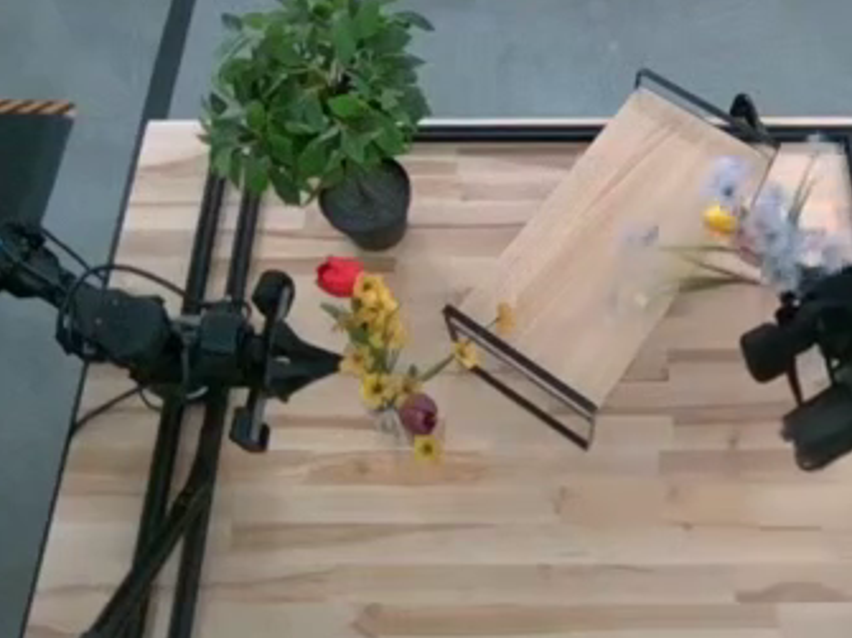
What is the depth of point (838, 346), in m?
0.74
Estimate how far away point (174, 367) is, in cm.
82.4
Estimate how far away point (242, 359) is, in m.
0.82
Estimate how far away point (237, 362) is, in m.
0.82
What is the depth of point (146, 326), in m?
0.76
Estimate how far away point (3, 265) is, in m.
0.89
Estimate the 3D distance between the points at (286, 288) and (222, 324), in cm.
11.4
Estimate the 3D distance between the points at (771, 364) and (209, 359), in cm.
54.4
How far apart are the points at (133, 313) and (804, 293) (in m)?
0.63
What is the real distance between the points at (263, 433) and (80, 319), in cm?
23.5
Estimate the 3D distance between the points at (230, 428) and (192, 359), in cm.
9.1
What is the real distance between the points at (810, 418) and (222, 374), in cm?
56.0
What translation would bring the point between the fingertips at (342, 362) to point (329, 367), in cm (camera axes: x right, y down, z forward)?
-1.2, 0.4, -0.6
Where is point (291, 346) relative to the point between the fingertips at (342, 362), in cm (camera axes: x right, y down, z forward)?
-5.1, -1.6, -0.4
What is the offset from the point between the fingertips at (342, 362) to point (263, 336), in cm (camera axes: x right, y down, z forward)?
-8.3, -2.6, 0.3
